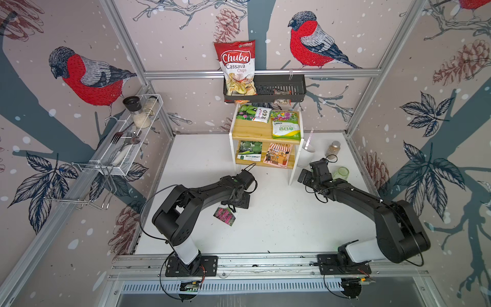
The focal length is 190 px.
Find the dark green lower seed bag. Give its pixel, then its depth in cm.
(251, 151), 93.0 cm
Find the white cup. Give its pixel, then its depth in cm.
(311, 148), 102.8 cm
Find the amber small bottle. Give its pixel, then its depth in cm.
(333, 149), 103.5 cm
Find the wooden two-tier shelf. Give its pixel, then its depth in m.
(263, 137), 0.755 m
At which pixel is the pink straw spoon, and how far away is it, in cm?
(307, 143), 103.5 cm
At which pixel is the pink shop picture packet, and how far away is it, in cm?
(279, 154), 91.2 cm
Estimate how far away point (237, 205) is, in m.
0.82
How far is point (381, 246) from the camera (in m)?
0.47
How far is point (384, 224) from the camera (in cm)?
44.3
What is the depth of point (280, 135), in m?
0.75
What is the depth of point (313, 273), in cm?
73.0
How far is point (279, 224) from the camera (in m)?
0.86
